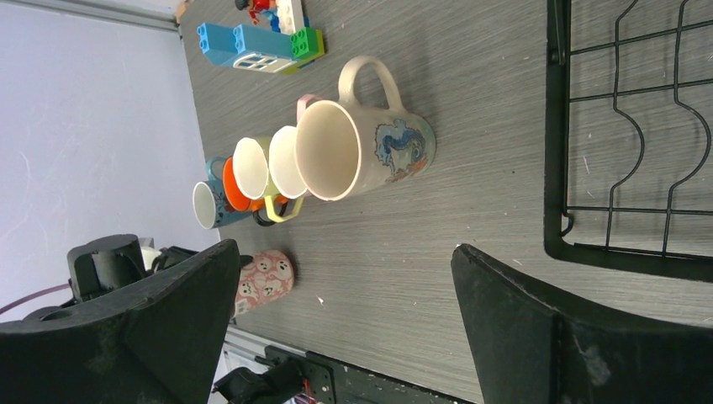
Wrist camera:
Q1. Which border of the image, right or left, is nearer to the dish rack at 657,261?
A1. Right.

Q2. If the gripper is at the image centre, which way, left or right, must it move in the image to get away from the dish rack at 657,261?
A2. Left.

